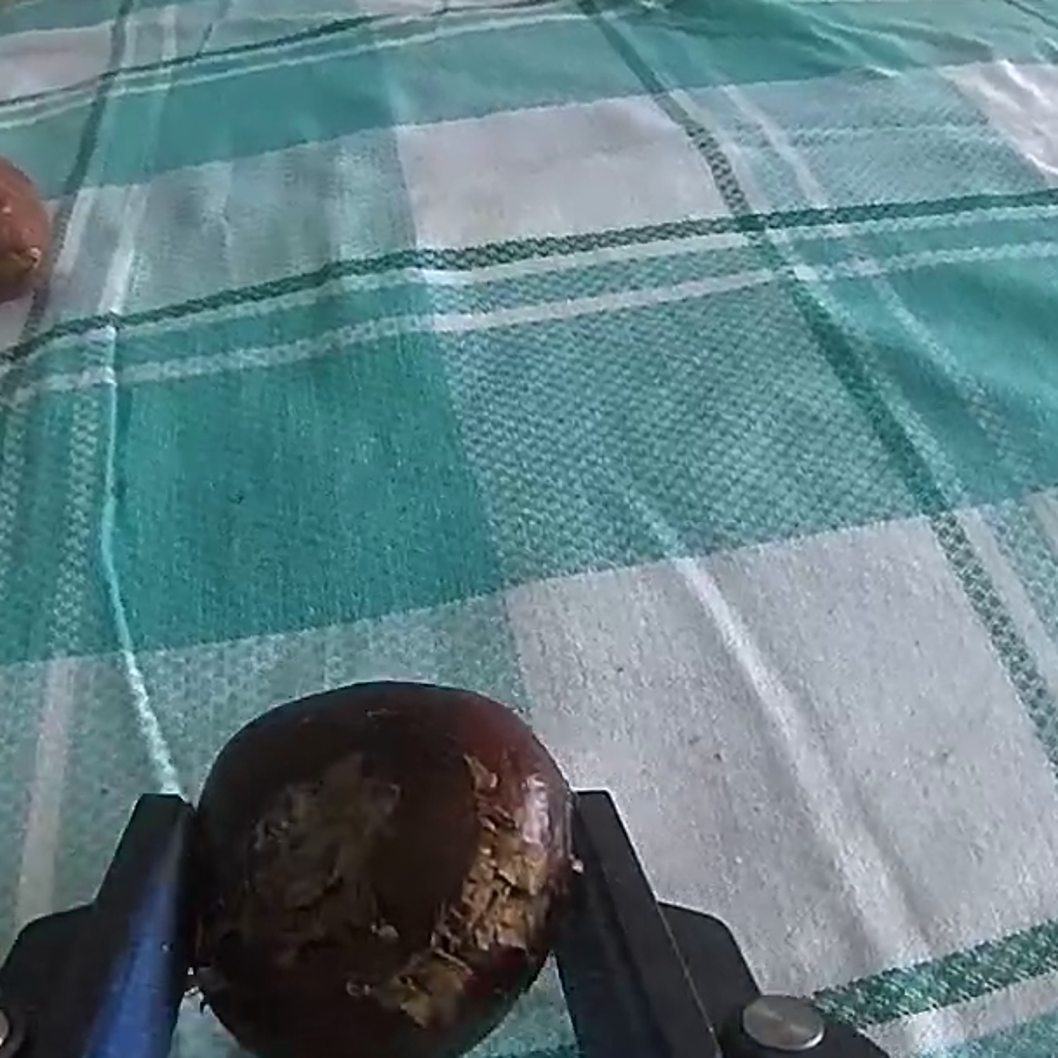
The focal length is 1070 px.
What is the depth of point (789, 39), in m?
0.301
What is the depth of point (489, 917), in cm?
9.1
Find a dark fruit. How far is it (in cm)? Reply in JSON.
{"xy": [383, 877], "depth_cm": 9.3}
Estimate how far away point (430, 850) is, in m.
0.095
